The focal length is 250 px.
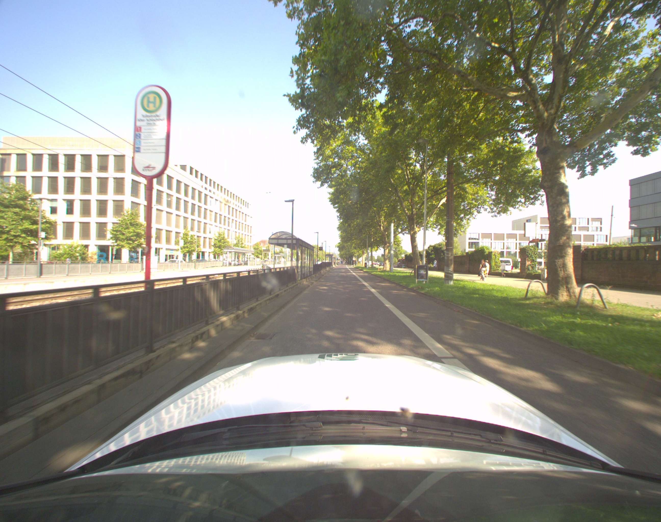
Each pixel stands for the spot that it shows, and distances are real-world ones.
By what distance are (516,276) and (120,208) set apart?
55.7 m

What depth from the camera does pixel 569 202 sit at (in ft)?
25.8

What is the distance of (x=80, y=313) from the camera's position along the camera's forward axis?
5.10 metres

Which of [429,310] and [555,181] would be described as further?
[555,181]

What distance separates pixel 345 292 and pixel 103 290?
36.7 feet

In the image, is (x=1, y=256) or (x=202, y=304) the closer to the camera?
(x=202, y=304)

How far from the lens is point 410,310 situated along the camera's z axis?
752 cm

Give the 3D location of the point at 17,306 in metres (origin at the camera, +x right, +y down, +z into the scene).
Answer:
(-10.57, 1.53, 8.22)

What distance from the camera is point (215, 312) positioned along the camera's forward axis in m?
5.01

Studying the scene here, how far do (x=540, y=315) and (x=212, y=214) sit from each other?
74.2 m

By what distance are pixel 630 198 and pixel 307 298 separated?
62.3 m

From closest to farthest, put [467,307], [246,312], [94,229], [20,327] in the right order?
[20,327] → [246,312] → [467,307] → [94,229]

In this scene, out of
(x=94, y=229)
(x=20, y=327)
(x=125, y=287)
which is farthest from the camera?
(x=94, y=229)

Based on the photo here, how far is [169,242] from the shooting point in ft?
169

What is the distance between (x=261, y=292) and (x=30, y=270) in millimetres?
16046

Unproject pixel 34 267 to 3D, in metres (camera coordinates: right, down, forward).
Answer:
(-17.22, 0.47, 14.18)

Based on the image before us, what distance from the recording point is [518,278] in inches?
786

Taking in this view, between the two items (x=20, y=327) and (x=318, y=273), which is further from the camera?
(x=318, y=273)

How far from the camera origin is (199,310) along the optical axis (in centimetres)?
444

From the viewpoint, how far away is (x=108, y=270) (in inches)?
737

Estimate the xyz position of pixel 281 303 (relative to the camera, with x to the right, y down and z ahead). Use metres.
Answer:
(-1.84, 1.47, 8.44)

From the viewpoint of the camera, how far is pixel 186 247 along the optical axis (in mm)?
46864

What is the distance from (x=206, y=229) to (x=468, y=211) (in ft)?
205
